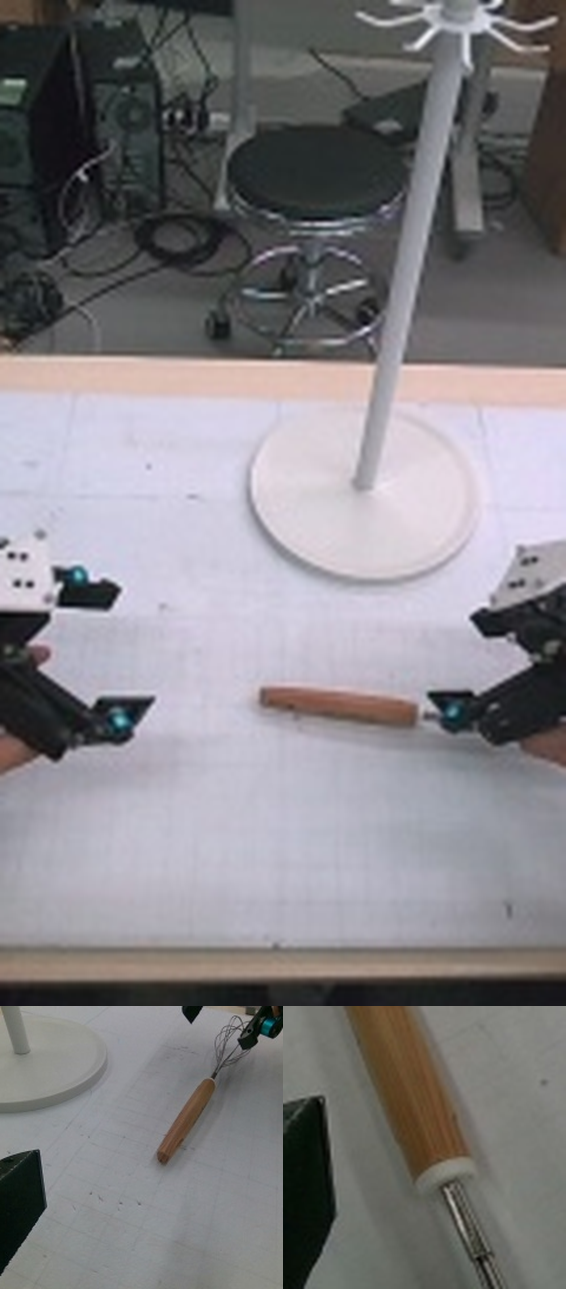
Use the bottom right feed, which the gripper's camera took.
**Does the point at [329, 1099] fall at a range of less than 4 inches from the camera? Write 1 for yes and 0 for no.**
0

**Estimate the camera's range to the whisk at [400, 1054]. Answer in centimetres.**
15.5 centimetres

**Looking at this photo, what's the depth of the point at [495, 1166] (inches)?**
6.5 inches

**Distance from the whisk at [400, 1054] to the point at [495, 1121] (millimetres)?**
35 millimetres

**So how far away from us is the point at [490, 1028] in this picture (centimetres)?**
17.9 centimetres

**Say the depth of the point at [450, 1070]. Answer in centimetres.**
17.6 centimetres

